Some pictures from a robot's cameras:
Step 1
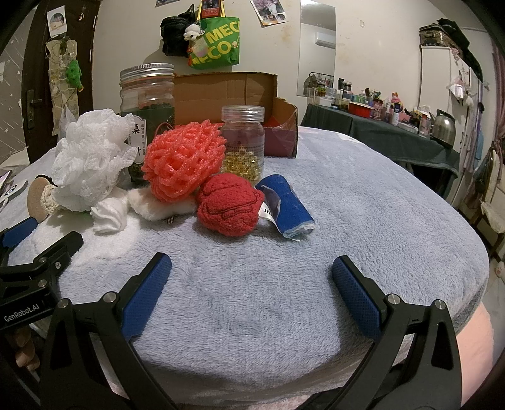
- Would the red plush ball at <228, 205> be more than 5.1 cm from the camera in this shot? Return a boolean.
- true
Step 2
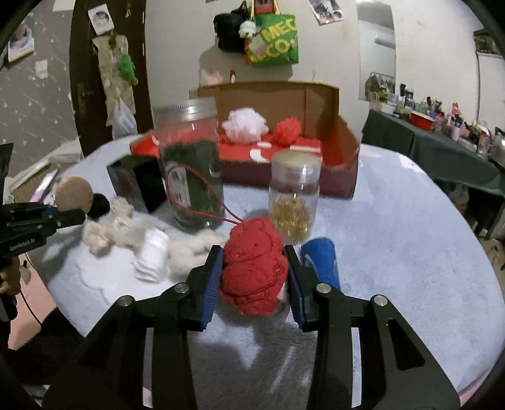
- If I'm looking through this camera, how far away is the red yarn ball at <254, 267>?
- about 9.7 cm
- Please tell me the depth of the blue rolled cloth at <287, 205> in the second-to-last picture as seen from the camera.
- about 13.6 cm
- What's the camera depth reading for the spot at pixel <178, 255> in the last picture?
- about 14.7 cm
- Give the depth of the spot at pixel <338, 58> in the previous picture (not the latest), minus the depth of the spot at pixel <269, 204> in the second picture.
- 93.0 cm
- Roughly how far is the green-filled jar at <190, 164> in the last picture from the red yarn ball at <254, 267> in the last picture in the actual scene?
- about 10.0 cm
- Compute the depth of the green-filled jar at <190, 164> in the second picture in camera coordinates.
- about 15.3 cm
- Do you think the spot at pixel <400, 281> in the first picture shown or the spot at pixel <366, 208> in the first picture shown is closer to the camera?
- the spot at pixel <400, 281> in the first picture shown
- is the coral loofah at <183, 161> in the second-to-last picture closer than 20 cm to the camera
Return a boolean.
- true
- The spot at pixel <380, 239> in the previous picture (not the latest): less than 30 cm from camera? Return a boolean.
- true
